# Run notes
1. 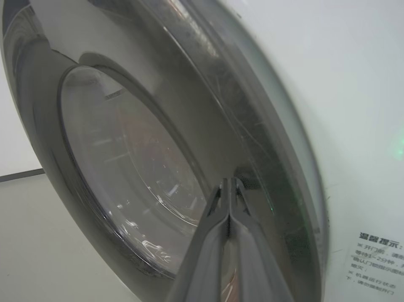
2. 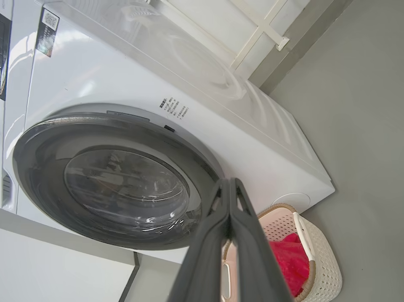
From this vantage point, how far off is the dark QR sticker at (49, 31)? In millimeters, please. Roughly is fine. roughly 308 millimeters
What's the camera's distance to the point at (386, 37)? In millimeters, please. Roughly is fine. roughly 570 millimeters
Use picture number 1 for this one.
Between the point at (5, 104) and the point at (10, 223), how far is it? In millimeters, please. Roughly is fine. roughly 795 millimeters
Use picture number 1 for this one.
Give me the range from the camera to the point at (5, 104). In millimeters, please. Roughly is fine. roughly 1387 millimeters
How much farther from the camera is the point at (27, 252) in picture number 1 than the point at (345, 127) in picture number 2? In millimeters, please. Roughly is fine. 300 millimeters
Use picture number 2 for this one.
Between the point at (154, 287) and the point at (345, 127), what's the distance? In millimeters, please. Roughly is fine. roughly 1370 millimeters
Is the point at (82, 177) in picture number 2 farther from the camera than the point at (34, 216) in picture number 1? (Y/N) N
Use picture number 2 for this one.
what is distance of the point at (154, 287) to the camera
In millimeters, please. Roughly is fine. roughly 1299 millimeters
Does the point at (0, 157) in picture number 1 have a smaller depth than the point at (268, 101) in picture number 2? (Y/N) N
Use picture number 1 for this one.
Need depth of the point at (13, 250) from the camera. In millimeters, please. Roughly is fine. roughly 891 millimeters
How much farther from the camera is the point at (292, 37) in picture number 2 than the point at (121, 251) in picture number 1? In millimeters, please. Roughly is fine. 625 millimeters
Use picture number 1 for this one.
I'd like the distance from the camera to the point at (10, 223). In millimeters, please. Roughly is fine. roughly 1068 millimeters
